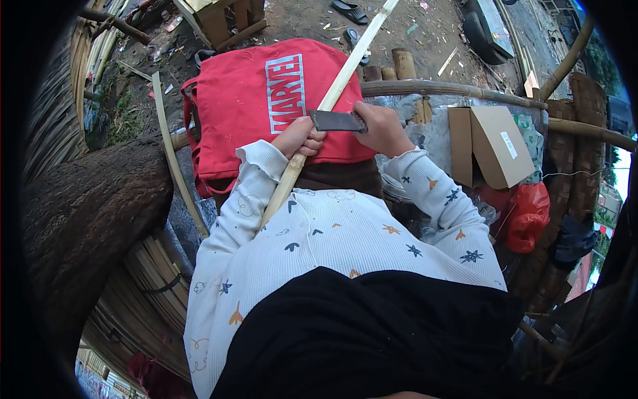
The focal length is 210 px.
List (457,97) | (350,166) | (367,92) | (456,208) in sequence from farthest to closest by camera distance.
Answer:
(457,97)
(367,92)
(350,166)
(456,208)

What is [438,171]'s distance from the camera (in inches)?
13.54

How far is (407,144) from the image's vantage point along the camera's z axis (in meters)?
0.348

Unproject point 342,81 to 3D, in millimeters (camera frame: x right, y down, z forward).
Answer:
(21, -243, 376)

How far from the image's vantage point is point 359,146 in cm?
39.7

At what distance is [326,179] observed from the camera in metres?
0.392

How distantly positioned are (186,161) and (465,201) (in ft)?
2.190

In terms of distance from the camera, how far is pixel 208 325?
156mm

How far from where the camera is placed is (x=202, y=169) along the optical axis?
1.080 feet

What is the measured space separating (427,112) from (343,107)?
332mm

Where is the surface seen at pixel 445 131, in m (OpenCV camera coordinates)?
(0.375, -0.218, 0.576)

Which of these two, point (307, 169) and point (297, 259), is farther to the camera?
point (307, 169)

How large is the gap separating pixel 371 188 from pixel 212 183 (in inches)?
13.21

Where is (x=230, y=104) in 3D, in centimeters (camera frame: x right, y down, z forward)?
(-20.0, -18.4, 33.4)

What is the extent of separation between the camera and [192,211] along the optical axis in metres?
0.481

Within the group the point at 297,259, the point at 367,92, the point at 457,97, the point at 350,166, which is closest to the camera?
the point at 297,259

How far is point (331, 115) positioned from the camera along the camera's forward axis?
0.919 feet

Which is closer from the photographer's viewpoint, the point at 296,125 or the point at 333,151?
the point at 296,125

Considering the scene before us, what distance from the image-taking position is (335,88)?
37.4 centimetres

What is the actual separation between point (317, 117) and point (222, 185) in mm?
257

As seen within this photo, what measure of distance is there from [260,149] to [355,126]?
0.543 ft

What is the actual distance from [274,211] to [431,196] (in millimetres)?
293
